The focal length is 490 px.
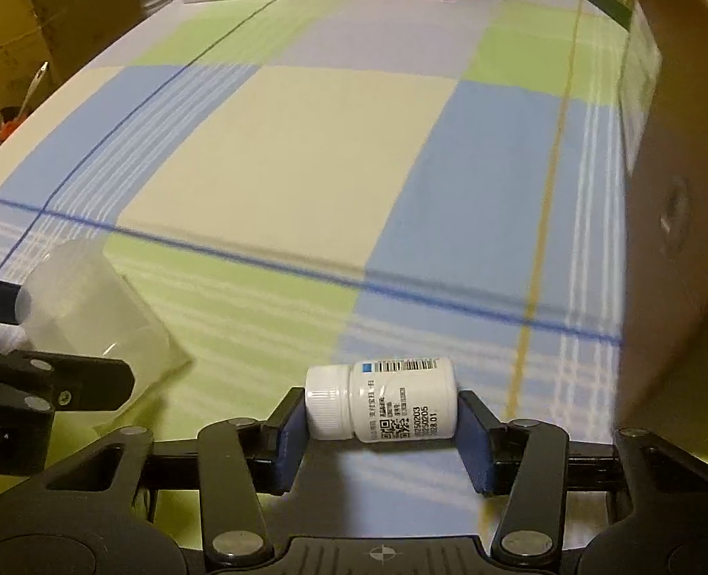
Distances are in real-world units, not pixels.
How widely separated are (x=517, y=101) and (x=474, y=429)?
23.2 centimetres

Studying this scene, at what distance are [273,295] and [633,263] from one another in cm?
14.9

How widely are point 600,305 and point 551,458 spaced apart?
125mm

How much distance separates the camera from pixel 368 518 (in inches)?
5.77

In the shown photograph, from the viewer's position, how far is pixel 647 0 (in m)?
0.183

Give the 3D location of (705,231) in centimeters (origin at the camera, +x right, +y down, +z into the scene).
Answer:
(8.7, -1.4, 10.0)

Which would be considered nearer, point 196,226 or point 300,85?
point 196,226

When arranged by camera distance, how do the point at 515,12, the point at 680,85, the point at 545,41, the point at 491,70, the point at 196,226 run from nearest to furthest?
the point at 680,85, the point at 196,226, the point at 491,70, the point at 545,41, the point at 515,12

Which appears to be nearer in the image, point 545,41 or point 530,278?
point 530,278

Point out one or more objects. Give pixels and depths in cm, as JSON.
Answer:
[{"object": "white pill bottle", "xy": [383, 399], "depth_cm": 13.1}]

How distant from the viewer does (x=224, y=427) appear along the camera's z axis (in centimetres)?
9.8

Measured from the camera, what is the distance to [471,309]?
0.191 metres

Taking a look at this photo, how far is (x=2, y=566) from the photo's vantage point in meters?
0.043

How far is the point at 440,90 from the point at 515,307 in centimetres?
16.6

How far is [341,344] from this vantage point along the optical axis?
0.189 metres

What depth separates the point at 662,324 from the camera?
12.3 centimetres

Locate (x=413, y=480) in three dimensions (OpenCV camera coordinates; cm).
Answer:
(1.9, 6.3, 15.3)

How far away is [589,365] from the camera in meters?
0.170
